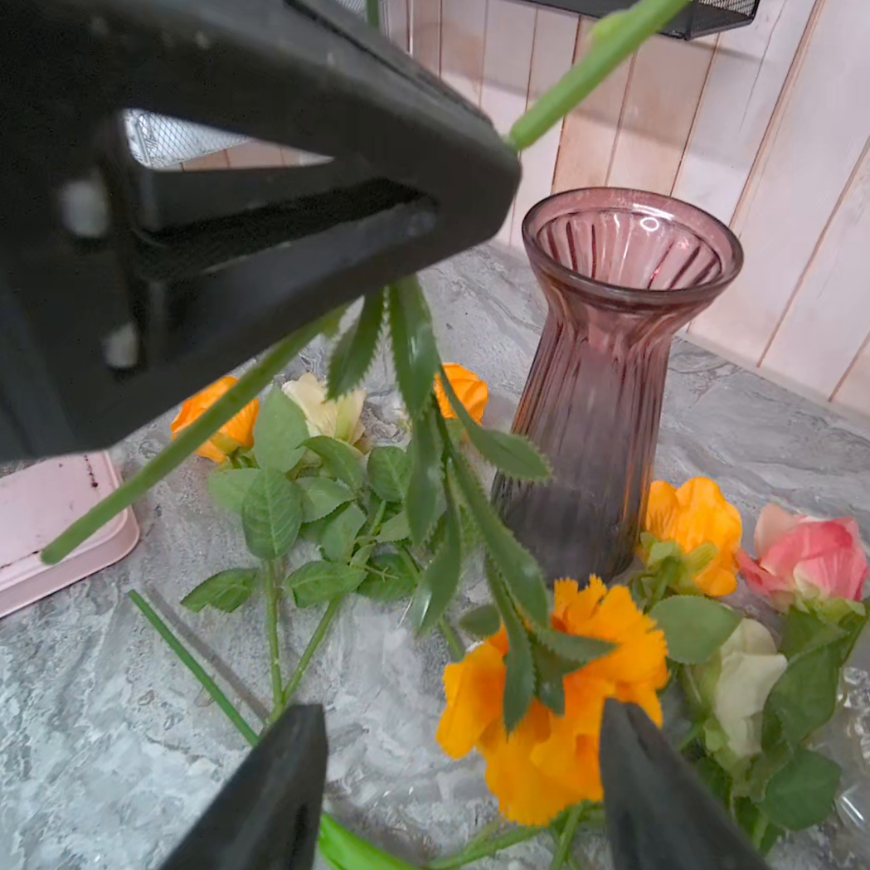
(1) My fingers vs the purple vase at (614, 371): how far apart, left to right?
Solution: 2.8 inches right
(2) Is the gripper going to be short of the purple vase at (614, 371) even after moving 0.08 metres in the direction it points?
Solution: yes
